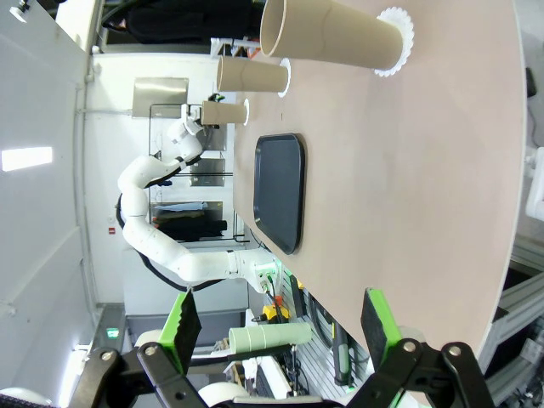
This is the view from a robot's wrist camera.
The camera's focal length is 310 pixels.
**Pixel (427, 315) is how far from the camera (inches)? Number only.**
11.9

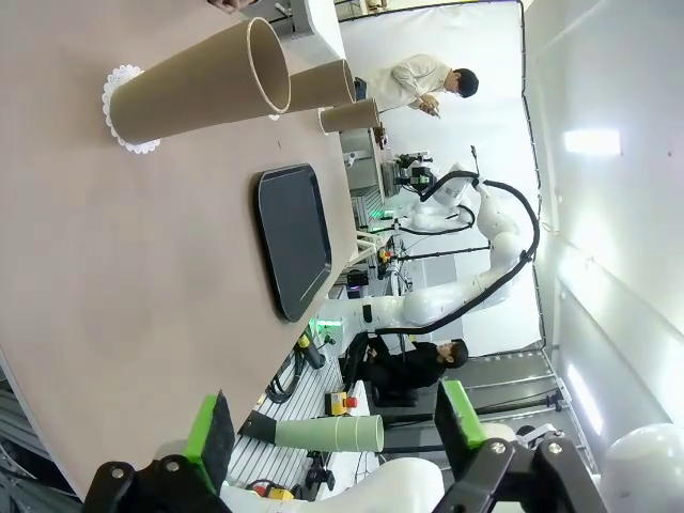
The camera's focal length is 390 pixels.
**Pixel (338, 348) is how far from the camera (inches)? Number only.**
48.9

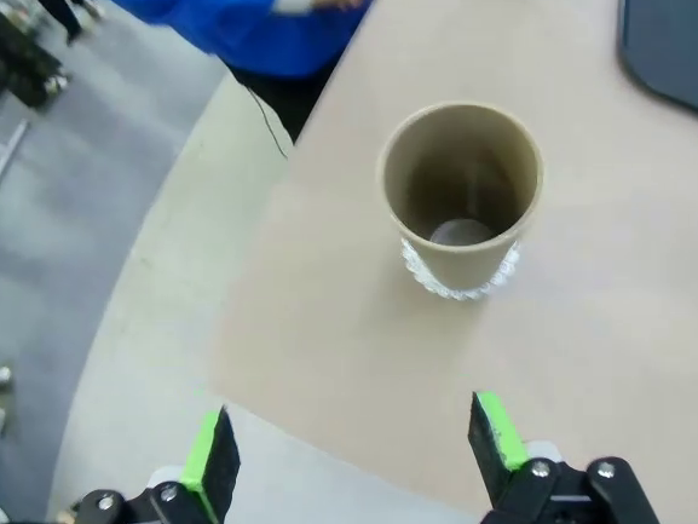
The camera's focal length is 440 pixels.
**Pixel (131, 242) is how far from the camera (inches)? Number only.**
64.1

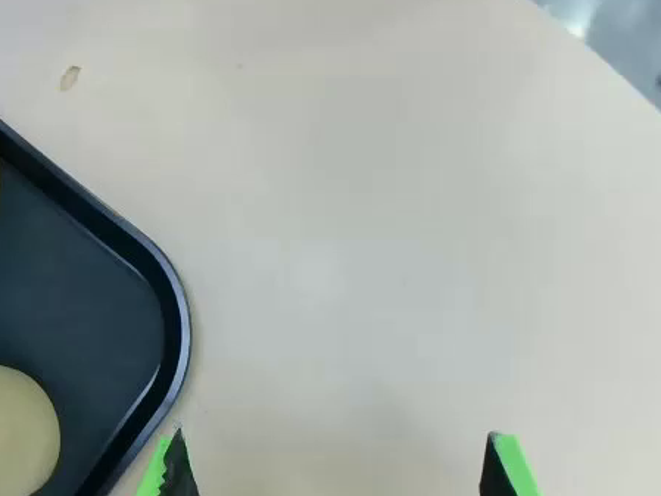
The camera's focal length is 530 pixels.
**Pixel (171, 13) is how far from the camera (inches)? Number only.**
11.3

